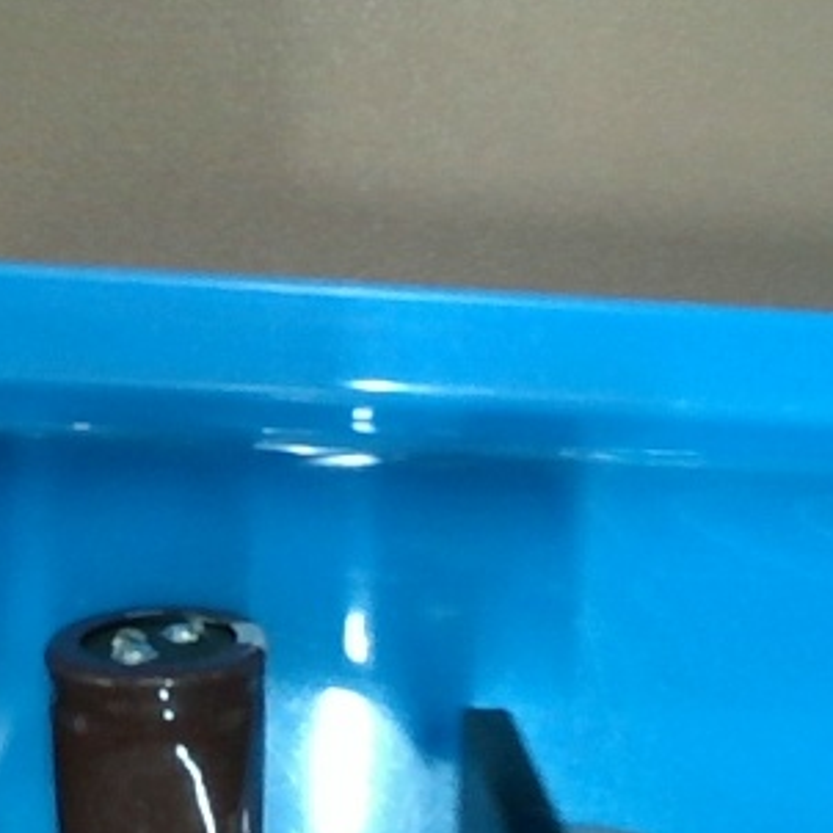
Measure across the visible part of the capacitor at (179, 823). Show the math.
True size ~ 2.7 cm
Endpoints: (59, 823), (260, 823)
Apparent size = 260 - 59 = 201 px
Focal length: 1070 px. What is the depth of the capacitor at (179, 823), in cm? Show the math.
Depth = focal length * true size / apparent size = 1070 * 2.7 / 201 = 14.4 cm
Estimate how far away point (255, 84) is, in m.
0.153
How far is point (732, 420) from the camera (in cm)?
13.0
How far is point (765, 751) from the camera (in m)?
0.165
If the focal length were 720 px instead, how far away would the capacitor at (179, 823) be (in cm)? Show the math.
Depth = focal length * true size / apparent size = 720 * 2.7 / 201 = 9.7 cm
